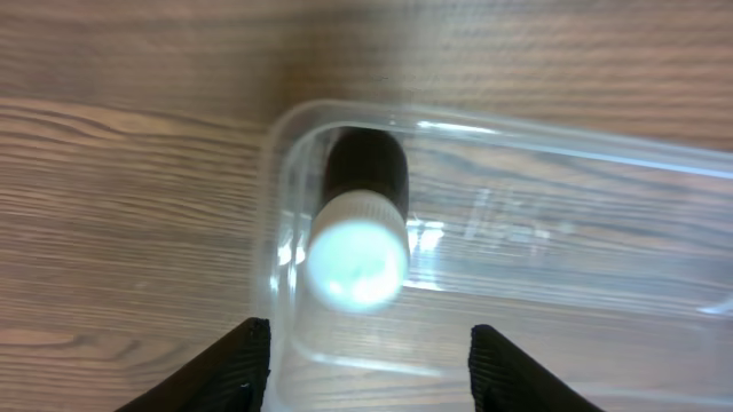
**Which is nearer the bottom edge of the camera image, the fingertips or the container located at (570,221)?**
the fingertips

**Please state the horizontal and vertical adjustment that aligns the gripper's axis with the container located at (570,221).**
right by 12.5 cm, then down by 3.6 cm

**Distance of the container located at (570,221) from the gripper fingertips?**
18.4 cm

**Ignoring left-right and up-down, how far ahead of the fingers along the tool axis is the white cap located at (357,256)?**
1.3 cm

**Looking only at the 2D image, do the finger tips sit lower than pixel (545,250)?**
yes

